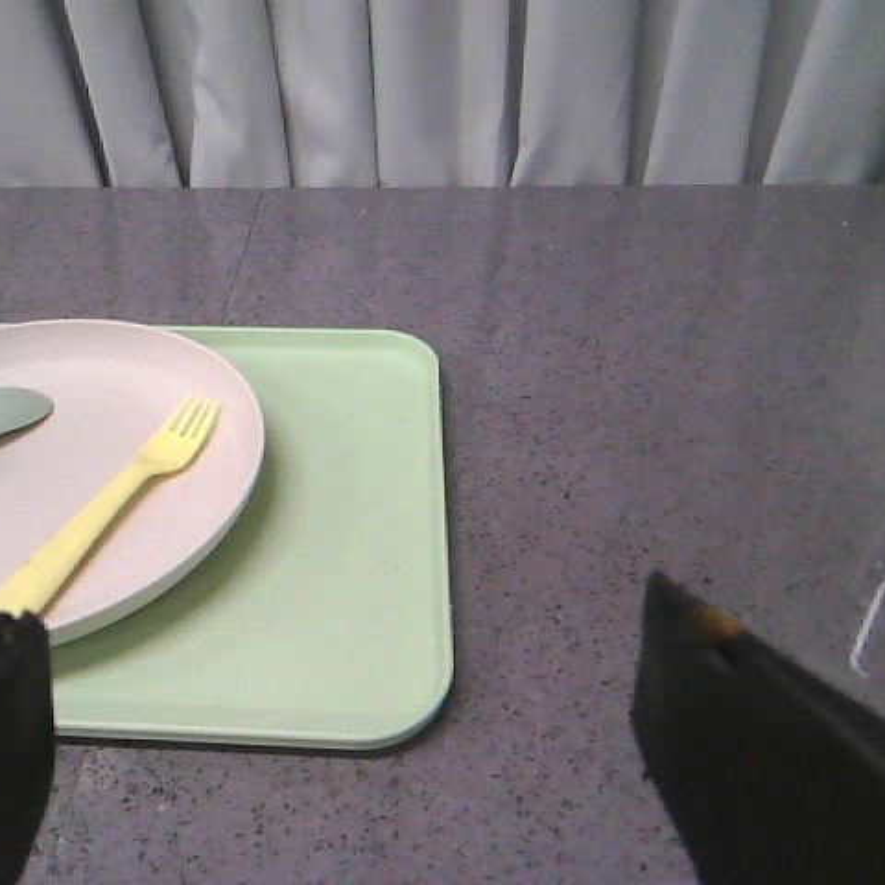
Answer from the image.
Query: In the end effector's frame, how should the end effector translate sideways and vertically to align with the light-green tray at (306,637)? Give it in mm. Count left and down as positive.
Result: [9, 132]
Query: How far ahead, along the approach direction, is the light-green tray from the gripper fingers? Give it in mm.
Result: 204
